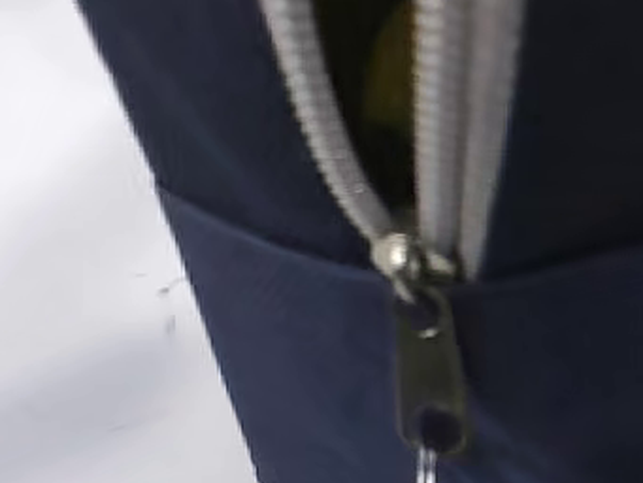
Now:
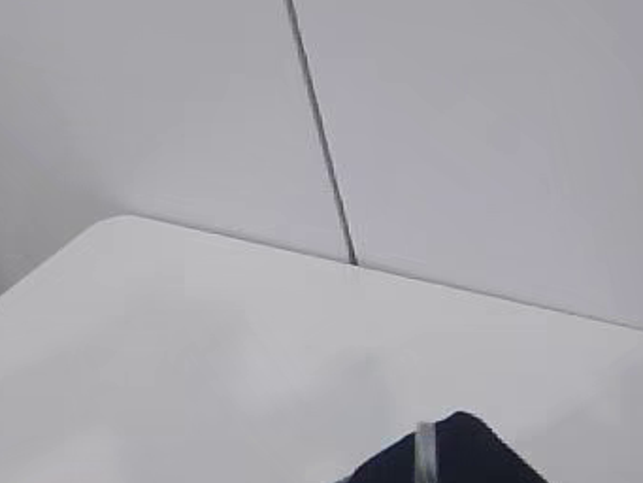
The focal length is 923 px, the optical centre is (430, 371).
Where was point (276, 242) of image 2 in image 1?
out of view
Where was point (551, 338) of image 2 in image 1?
out of view
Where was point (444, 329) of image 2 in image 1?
out of view
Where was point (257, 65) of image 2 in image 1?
out of view
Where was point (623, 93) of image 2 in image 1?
out of view
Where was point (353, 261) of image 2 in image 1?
out of view
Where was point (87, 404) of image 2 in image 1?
out of view
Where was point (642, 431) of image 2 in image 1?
out of view
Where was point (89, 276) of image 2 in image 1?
out of view
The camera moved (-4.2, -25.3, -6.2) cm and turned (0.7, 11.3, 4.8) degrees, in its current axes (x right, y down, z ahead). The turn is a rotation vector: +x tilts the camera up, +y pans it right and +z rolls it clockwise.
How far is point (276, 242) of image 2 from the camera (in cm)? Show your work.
Same point in image 1: out of view, so can't triangulate
Estimated depth ~ 67.6 cm
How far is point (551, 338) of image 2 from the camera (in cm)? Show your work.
Same point in image 1: out of view, so can't triangulate
Estimated depth ~ 56.3 cm
